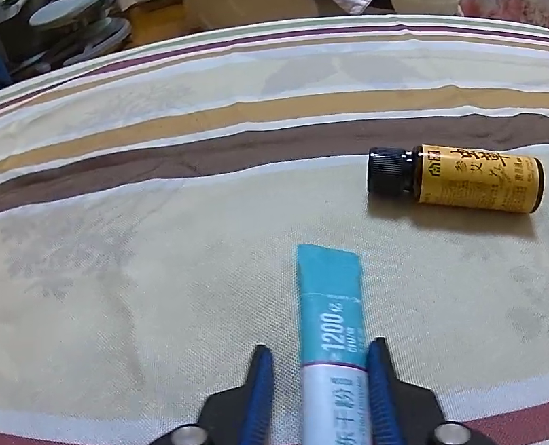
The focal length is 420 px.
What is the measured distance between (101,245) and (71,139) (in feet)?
0.35

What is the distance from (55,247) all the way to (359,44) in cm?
23.4

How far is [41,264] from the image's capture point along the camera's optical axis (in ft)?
0.56

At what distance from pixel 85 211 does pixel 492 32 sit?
0.33 meters

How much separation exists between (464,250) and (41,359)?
168 millimetres

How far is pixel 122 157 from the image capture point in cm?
21.5

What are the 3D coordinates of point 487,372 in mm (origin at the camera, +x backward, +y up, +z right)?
(-112, -46, 66)

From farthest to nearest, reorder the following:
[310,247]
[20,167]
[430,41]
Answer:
[430,41] → [20,167] → [310,247]

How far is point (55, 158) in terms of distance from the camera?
9.00 inches

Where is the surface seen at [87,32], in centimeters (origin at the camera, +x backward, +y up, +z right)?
(-209.6, 112.2, -111.8)

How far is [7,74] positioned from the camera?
5.006ft

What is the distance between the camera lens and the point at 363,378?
0.11 meters

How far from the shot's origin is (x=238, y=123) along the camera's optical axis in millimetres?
219

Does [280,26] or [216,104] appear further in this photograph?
[280,26]

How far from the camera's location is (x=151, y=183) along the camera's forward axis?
195 millimetres

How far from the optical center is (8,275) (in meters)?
0.17

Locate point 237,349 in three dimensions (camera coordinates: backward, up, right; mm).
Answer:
(-131, -41, -13)

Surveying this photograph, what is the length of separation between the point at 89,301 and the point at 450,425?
136 mm

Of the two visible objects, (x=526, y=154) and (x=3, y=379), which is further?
(x=526, y=154)

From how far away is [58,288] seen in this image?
0.522 ft

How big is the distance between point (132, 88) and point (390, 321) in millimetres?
237

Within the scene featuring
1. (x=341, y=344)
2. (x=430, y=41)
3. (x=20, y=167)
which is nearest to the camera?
(x=341, y=344)
